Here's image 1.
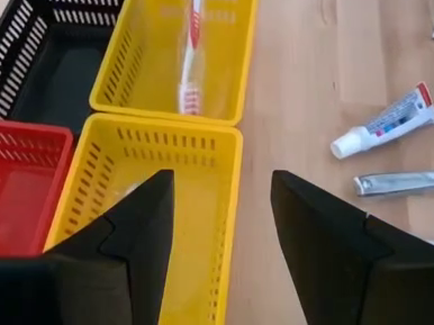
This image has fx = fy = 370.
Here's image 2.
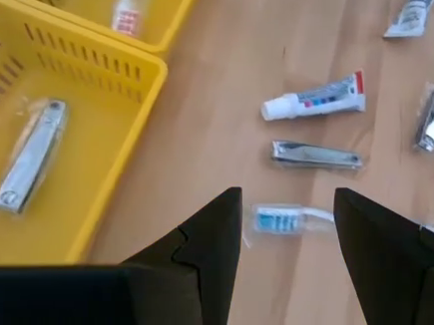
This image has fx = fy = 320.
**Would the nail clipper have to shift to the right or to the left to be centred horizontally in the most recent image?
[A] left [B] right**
B

